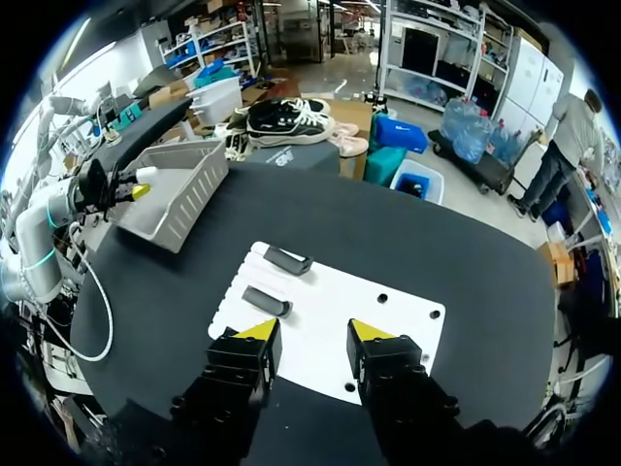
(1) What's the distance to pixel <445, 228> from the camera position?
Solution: About 30.8 cm from the camera.
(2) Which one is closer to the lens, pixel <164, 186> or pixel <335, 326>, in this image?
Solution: Pixel <335, 326>, by the look of it.
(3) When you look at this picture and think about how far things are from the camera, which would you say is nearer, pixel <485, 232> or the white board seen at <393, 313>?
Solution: Pretty sure it's the white board seen at <393, 313>.
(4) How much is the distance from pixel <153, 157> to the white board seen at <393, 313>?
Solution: ~69.1 cm
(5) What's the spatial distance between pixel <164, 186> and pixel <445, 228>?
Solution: roughly 64.3 cm
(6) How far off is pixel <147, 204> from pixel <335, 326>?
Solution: Approximately 52.5 cm.
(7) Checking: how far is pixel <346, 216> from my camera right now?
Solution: That's 32.8 cm.
